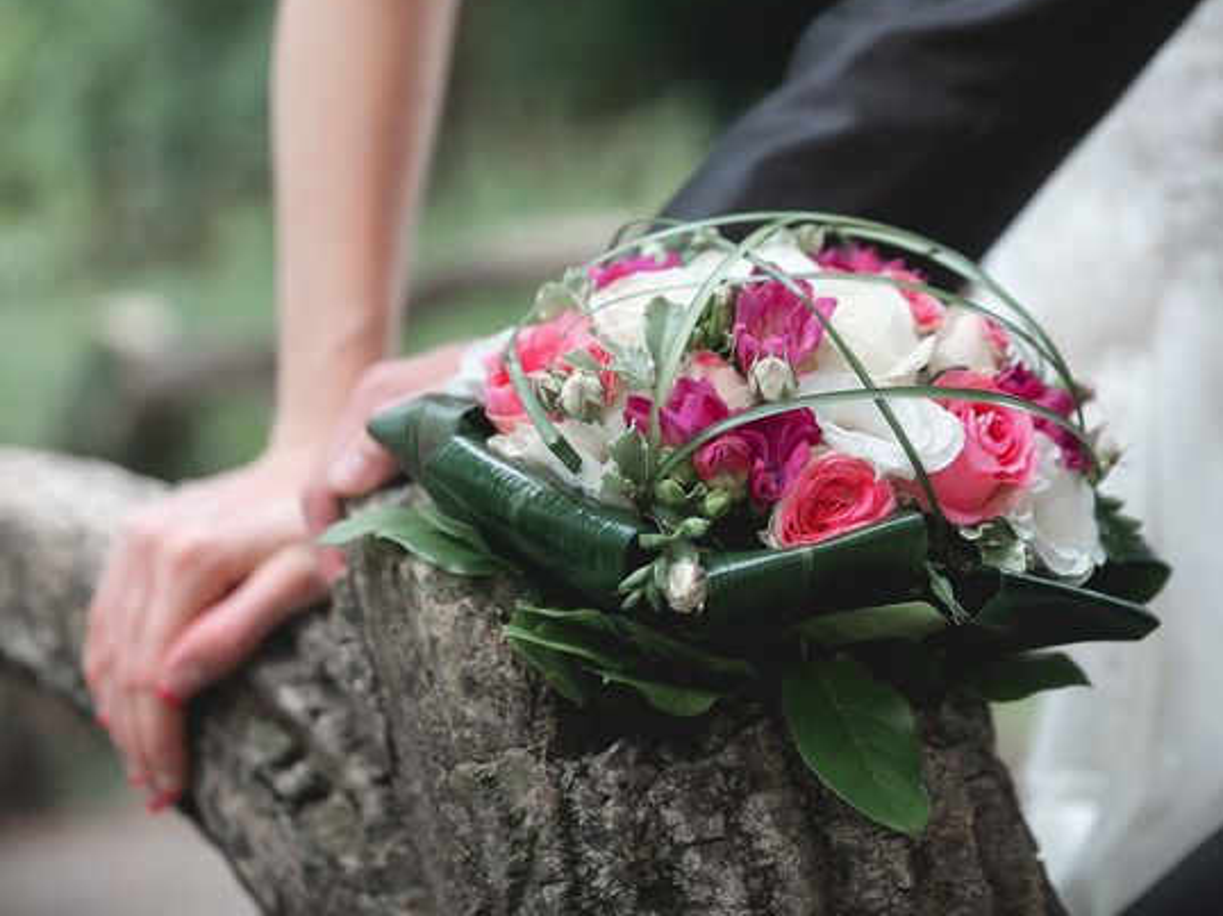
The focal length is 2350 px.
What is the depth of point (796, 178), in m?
0.945
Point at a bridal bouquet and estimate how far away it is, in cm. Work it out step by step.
Position in the image: (780, 492)
Opposite edges: (385, 417), (1162, 567)
Span in the image = √((1162 - 385)² + (567 - 417)²) = 791 px
Real span ≈ 26.6 cm
Depth = focal length · real span / span in the image = 2350 · 26.6 / 791 = 79.0 cm
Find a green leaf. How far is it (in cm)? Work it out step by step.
Position in the image: (512, 498)
Opposite edges: (385, 417), (626, 573)
Span in the image = √((626 - 385)² + (573 - 417)²) = 287 px
Real span ≈ 9.7 cm
Depth = focal length · real span / span in the image = 2350 · 9.7 / 287 = 79.4 cm
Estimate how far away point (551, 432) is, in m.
0.778
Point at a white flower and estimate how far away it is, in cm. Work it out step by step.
Position in the image: (876, 430)
Opposite edges: (799, 394), (958, 453)
Span in the image = √((958 - 799)² + (453 - 394)²) = 170 px
Real span ≈ 5.6 cm
Depth = focal length · real span / span in the image = 2350 · 5.6 / 170 = 77.4 cm
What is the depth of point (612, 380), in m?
0.782
